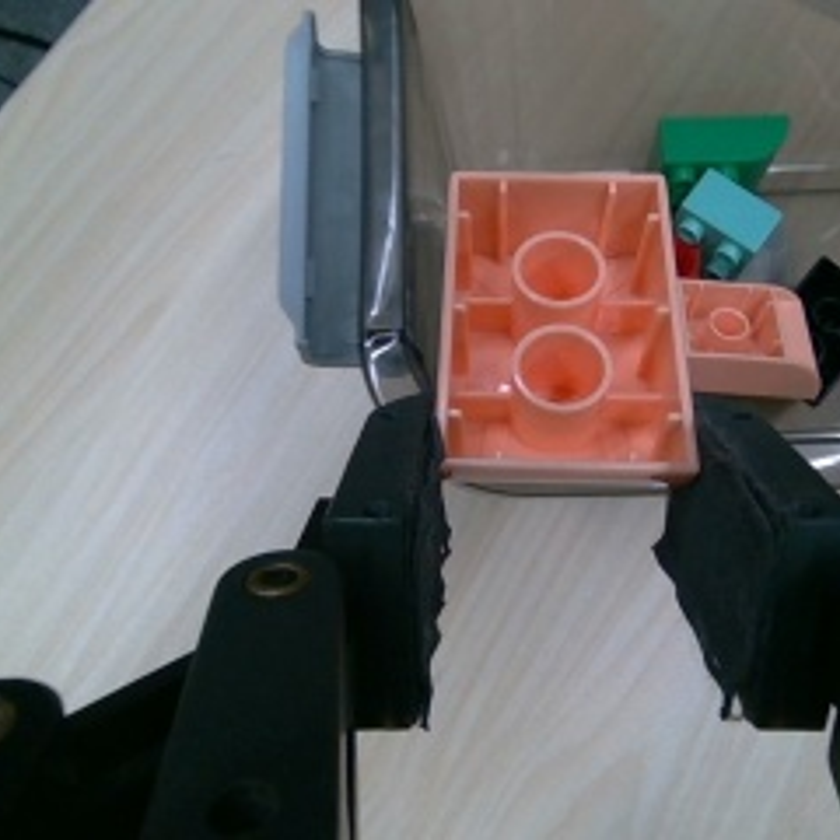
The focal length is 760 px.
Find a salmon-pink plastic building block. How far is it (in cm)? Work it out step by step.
Pixel: (743, 316)
Edge pixels: (750, 285), (750, 393)
Size in pixels = 393 − 285 = 108 px
Actual size ≈ 3.6 cm
Distance = focal length × actual size ÷ size in pixels = 760 × 3.6 ÷ 108 = 25.3 cm
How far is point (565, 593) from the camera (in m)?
0.278
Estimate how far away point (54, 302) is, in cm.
30.7
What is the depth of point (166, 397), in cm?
29.7
